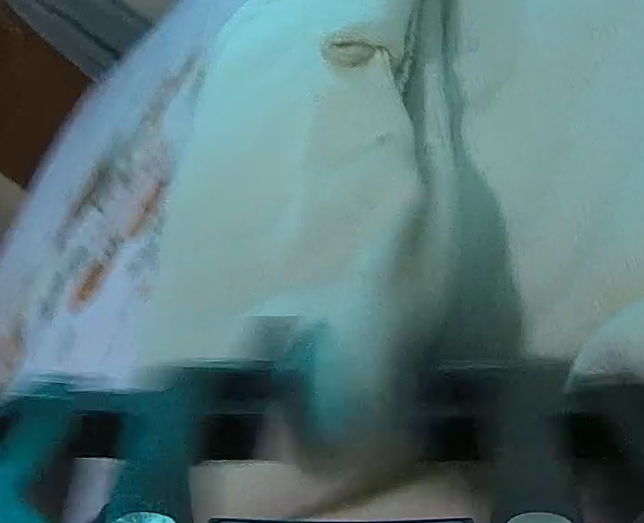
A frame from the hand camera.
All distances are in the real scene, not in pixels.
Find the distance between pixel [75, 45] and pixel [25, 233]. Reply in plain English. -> Measured in 3D, the distance from pixel [75, 45] to pixel [25, 233] is 1047 millimeters.
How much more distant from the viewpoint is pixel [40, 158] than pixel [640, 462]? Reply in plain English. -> Relative to pixel [640, 462], pixel [40, 158] is further back by 2419 millimeters.
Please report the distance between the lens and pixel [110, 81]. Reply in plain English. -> The camera's distance to pixel [110, 81] comes out to 1280 millimeters.
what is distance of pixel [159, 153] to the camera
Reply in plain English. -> Measured from the camera, pixel [159, 153] is 554 millimeters away.
